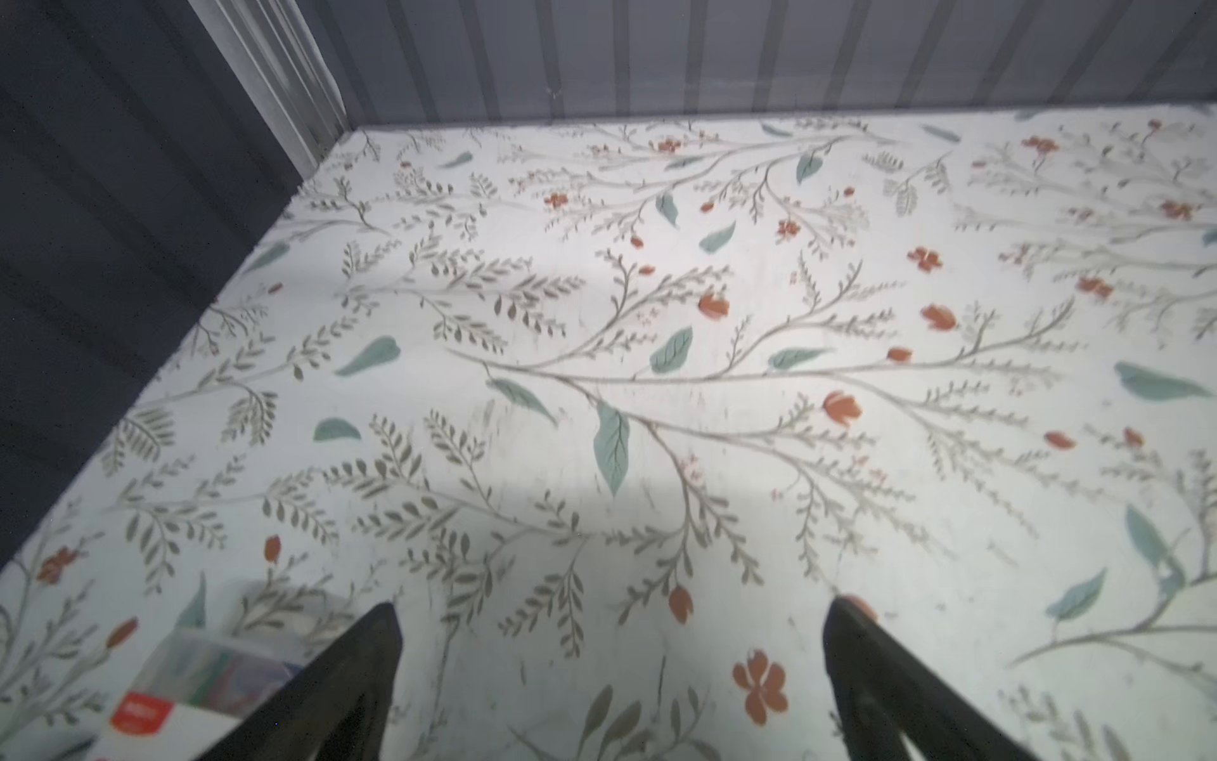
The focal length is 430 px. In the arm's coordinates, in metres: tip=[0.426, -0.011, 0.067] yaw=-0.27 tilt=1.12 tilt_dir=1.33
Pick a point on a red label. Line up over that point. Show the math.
Red label: pixel (142, 715)
Going straight down, the gripper lands at: (618, 654)
Offset right in the image ≈ -0.127 m
Offset up in the image ≈ -0.016 m
Image right, in the arm's axes = (cos(yaw), sin(yaw)) = (cos(-0.27), sin(-0.27)) = (0.964, -0.267)
Image up, in the arm's axes = (-sin(yaw), cos(yaw)) = (0.267, 0.964)
Move = offset right * image right + offset up * image up = -0.127 * (0.964, -0.267) + (-0.016) * (0.267, 0.964) = (-0.127, 0.018) m
Goal = tip + move = (0.426, -0.011) + (-0.127, 0.018) = (0.299, 0.007) m
Length of the move = sqrt((-0.127)^2 + 0.018^2) = 0.128 m
Already lined up (within 0.02 m)? 0.128 >= 0.02, so no
